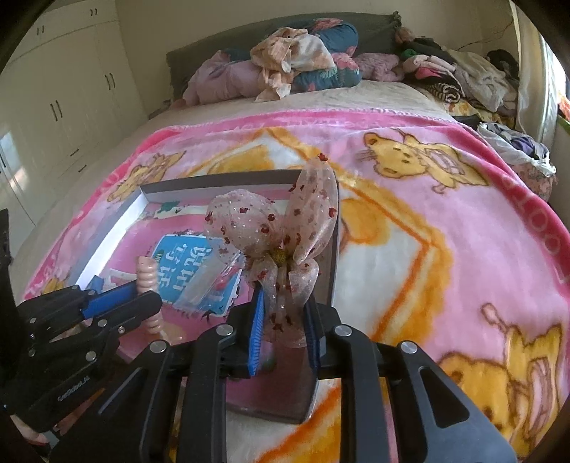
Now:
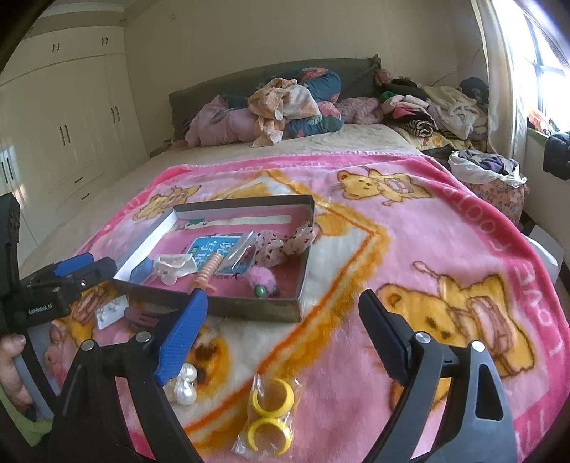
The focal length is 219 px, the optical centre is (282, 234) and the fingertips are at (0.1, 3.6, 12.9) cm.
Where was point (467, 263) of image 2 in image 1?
[536, 306]
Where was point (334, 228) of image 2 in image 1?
[366, 226]
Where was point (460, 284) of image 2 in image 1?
[524, 337]
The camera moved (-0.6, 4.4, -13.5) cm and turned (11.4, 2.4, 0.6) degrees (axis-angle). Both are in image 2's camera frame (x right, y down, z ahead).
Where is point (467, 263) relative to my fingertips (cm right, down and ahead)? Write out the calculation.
Match in image 1: (536, 306)
Lens distortion: too large to triangulate
Depth by eye ≈ 22.0 cm
Right of the camera ≈ 25.5 cm
Down from the camera ≈ 4.0 cm
Offset = (right, down, depth) - fingertips = (25.5, 4.0, 22.0) - (0.1, 3.6, 12.9) = (25.4, 0.4, 9.1) cm
Would closing now pinch that exact spot? no
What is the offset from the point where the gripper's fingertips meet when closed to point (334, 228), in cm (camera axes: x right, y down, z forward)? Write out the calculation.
Match in image 1: (366, 226)
Lens distortion: small
Without the rotation = (366, 226) rotated by (-11.4, -2.4, -0.6) degrees = (357, 269)
Parallax in y = 269 - 228 = 41 px
Pixels from centre = 269 - 234 = 35 px
Depth = (focal length × move down - pixels from centre × move ahead) / parallax = (219 × 4.4 - 35 × (-13.5)) / 41 = (963.6 - (-472.5)) / 41 = 1436.1 / 41 = 35.0 cm
Right of the camera = (x - centre x) × depth / focal length = (334 - 282) × 35.0 / 219 = 8.3 cm
Down from the camera = (y - centre y) × depth / focal length = (228 - 234) × 35.0 / 219 = -1.0 cm
Offset = (right, down, depth) - fingertips = (8.3, -1.0, 35.0) - (0.1, 3.6, 12.9) = (8.2, -4.6, 22.1) cm
Would closing now pinch that exact spot? no
